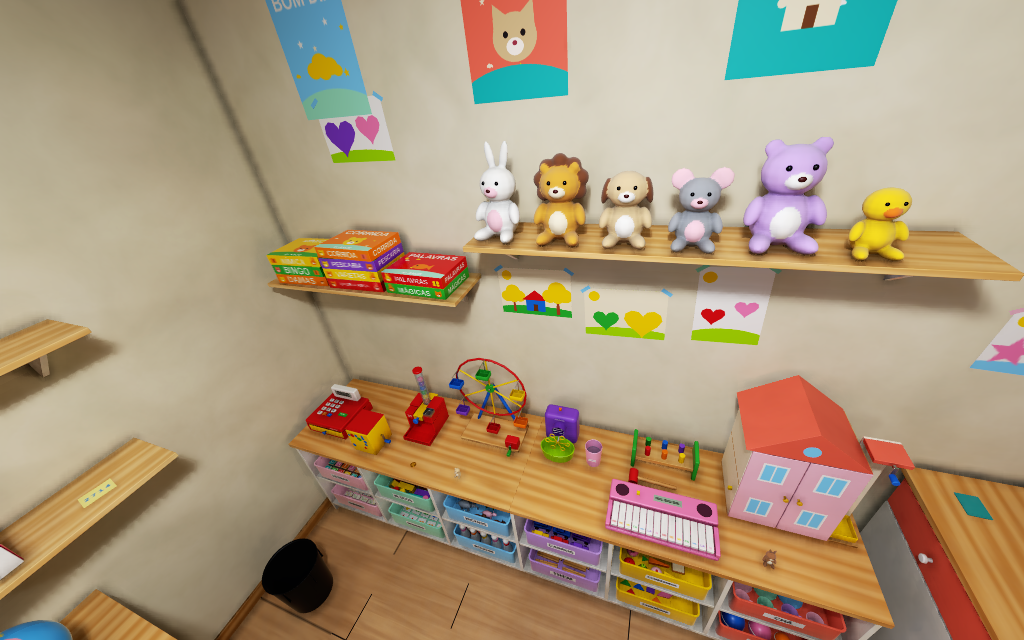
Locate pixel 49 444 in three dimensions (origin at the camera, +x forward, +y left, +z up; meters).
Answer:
(1.153, 1.427, -0.384)

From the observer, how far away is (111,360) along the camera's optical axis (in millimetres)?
1267

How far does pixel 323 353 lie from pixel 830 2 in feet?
7.709

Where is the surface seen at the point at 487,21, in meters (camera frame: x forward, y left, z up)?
(1.047, 0.069, 0.837)

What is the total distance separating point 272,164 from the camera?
5.233ft

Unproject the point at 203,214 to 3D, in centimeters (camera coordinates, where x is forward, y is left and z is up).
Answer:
(147.6, 121.8, 41.7)

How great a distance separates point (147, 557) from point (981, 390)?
291.6cm

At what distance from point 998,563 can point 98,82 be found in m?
3.051

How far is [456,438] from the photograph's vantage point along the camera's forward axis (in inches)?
71.67

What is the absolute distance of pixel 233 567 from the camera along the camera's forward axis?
174.8 cm

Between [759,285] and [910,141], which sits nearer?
[910,141]

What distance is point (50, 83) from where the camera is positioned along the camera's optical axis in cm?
107.8

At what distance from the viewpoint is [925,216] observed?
0.957 m

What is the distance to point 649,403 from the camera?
5.288 ft

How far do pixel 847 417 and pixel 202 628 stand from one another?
9.090ft

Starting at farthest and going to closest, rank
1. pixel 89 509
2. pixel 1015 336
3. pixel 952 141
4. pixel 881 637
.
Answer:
pixel 881 637
pixel 89 509
pixel 1015 336
pixel 952 141

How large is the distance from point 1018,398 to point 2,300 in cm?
294.3

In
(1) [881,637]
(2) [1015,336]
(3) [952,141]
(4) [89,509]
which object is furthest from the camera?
(1) [881,637]

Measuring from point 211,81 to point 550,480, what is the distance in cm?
209.1

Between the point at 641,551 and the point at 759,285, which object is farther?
the point at 641,551

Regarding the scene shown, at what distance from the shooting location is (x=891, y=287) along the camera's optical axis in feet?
3.507

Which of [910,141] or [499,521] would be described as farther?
[499,521]

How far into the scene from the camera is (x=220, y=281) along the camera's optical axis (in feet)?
5.121
